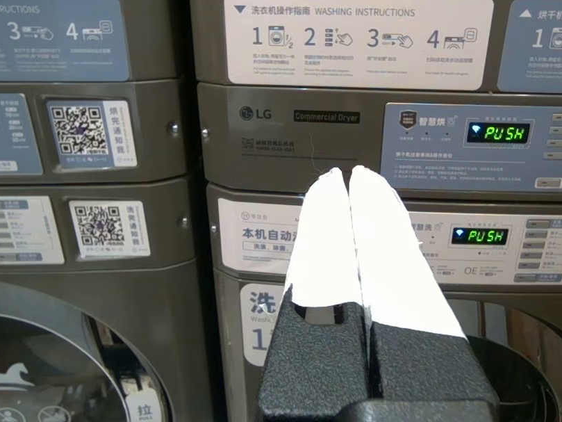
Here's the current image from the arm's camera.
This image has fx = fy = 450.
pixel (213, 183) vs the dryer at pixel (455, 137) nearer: The dryer at pixel (455, 137).
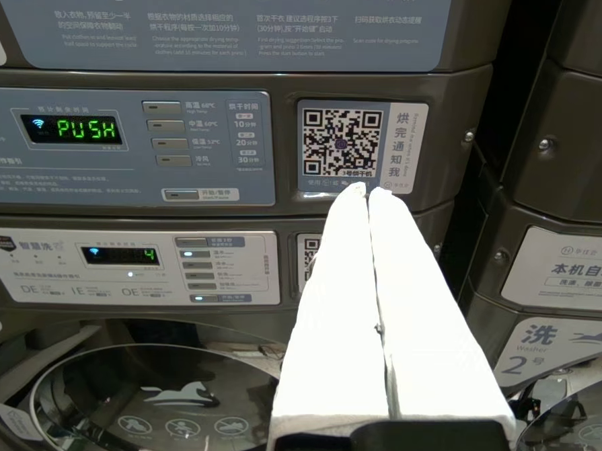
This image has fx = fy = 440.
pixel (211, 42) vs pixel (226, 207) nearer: Pixel (211, 42).
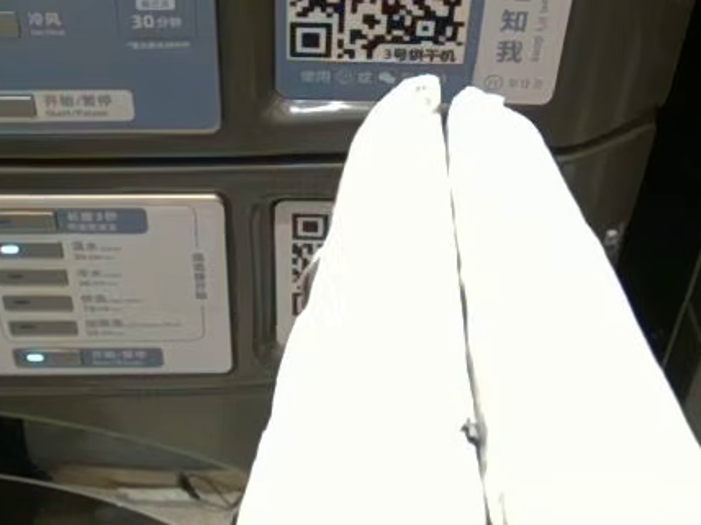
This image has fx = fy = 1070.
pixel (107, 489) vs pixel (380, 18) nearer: Pixel (380, 18).
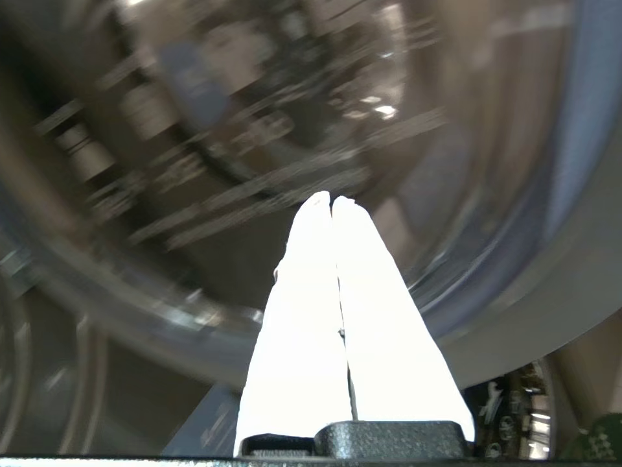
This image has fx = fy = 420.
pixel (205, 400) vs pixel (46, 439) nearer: Pixel (46, 439).
